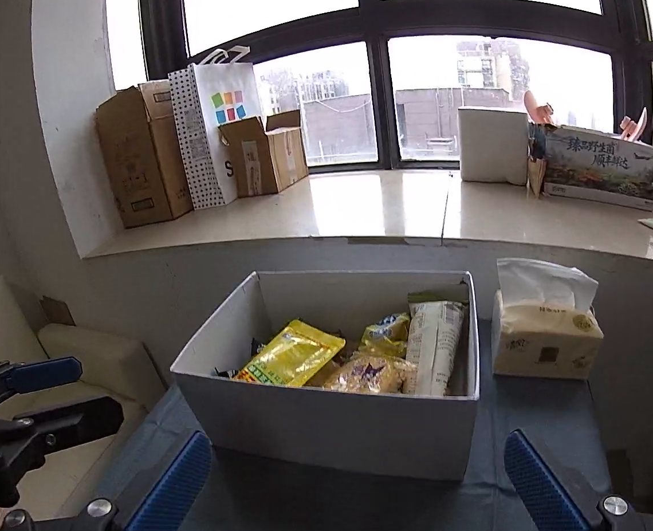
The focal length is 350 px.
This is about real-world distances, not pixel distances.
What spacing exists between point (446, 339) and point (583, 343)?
0.17m

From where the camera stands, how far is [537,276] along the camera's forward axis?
14.37 inches

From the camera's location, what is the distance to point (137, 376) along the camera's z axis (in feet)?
2.73

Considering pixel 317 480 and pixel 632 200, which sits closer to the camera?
pixel 317 480

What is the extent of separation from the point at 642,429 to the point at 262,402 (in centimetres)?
76.1

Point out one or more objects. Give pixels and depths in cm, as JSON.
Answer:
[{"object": "windowsill", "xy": [378, 209], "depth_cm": 63.3}, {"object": "tissue pack", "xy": [547, 344], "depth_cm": 34.2}, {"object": "long white packet", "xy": [436, 356], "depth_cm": 32.9}, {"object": "box", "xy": [338, 427], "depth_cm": 27.5}]

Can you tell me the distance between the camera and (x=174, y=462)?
82 mm

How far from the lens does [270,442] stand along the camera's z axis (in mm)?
318

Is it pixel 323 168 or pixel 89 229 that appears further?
pixel 323 168

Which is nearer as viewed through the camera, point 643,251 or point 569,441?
point 569,441

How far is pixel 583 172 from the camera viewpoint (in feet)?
1.94

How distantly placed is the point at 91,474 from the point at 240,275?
63.5 cm

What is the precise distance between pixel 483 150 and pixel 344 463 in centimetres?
71.7

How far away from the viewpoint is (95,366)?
2.809 feet

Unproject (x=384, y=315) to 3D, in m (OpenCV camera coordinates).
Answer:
(0.074, 0.064, 0.447)

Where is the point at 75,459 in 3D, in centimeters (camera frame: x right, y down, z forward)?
(-67.1, 45.4, 63.7)

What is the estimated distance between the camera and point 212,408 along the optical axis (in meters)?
0.32

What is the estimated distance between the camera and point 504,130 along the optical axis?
686 millimetres
